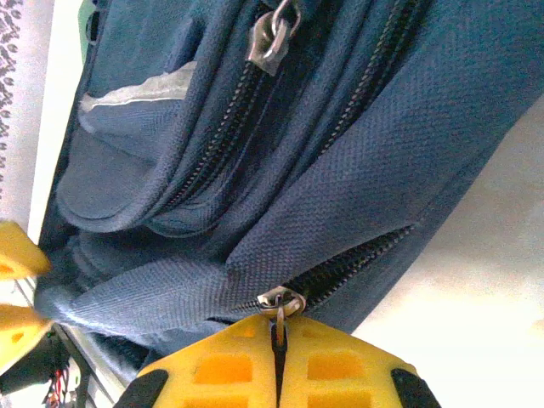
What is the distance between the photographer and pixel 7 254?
0.16 m

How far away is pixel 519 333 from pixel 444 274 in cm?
3.2

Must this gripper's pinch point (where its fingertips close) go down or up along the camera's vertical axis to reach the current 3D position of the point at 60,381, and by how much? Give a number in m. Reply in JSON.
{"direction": "down", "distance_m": 0.190}

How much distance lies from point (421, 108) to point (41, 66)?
2.514ft

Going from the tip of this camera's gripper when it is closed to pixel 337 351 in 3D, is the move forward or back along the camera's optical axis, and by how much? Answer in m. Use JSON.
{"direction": "back", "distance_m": 0.022}

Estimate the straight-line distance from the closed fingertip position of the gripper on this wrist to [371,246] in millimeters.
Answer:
38

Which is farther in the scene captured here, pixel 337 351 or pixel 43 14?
pixel 43 14

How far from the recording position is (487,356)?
0.13 metres

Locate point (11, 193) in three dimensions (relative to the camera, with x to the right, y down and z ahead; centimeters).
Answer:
(-50.0, -2.7, 63.3)

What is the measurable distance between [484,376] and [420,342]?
0.082 feet

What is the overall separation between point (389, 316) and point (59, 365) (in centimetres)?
45.7

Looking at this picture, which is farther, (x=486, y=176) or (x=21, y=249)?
(x=21, y=249)

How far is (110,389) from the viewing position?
0.35 metres

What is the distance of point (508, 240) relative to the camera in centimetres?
12.5

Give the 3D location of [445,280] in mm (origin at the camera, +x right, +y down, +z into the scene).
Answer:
(73, 30, 139)

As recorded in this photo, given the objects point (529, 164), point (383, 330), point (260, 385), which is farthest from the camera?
point (383, 330)

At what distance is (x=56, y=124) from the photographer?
530mm

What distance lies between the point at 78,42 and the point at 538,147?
0.56 m

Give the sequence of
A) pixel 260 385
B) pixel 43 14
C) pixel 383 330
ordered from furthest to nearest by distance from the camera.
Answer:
pixel 43 14 > pixel 383 330 > pixel 260 385

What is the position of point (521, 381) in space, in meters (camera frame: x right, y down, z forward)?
(0.090, 0.063, 0.120)

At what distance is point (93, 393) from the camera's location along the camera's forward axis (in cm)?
37.5

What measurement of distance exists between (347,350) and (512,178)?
102 mm

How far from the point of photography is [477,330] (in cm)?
13.0

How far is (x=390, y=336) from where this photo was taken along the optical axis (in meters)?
0.15

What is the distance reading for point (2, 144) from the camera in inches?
24.13

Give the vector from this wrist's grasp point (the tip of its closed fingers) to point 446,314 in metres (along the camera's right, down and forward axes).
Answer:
(0.072, 0.009, 0.045)

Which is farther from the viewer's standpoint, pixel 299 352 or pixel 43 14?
pixel 43 14
